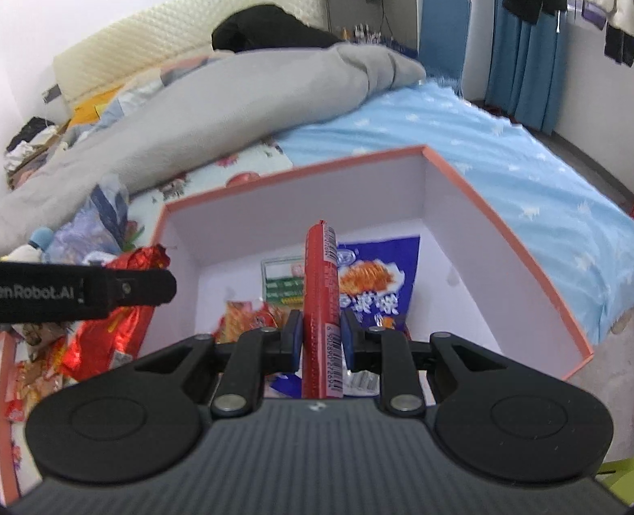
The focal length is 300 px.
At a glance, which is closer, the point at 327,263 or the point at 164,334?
the point at 327,263

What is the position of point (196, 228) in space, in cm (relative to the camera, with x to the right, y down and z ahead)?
(-15.2, -3.5, 35.7)

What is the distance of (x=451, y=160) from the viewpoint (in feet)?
1.64

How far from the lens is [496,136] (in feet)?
1.86

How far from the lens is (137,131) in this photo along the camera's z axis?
2.026 ft

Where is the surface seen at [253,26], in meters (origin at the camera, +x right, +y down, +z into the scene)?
(-0.240, -0.853, 0.856)

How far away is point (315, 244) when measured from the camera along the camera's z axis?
0.17 m

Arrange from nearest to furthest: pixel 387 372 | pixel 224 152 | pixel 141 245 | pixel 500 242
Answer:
pixel 387 372 → pixel 500 242 → pixel 141 245 → pixel 224 152

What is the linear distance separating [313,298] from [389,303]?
0.13m

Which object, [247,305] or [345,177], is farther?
[345,177]

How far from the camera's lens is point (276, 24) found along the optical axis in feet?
2.80

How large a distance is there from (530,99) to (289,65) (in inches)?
71.60

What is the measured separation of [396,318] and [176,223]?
27.7 cm

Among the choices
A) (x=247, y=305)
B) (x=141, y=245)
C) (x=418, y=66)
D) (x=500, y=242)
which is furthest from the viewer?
(x=418, y=66)

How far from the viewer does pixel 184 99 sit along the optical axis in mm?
662

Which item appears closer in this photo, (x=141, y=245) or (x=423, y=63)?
(x=141, y=245)

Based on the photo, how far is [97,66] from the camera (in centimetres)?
117.1

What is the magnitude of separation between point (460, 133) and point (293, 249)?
0.47 meters

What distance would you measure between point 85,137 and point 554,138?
105.46 inches

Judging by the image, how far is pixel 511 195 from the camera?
1.381 ft

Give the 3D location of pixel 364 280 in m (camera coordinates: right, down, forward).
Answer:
(0.047, 0.022, 0.291)

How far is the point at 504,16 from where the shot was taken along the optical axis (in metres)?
1.25

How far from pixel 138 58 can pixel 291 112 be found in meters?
1.48
